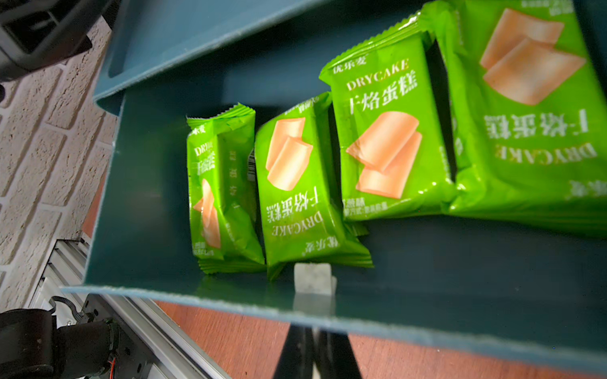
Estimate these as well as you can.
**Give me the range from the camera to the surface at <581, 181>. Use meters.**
about 0.064 m

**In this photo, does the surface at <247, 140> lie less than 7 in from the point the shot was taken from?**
yep

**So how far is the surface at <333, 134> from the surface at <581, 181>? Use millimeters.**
about 78 mm

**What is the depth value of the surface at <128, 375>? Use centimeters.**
about 37.7 cm

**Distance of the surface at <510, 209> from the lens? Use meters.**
about 0.068 m

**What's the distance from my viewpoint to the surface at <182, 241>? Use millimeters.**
about 143 mm

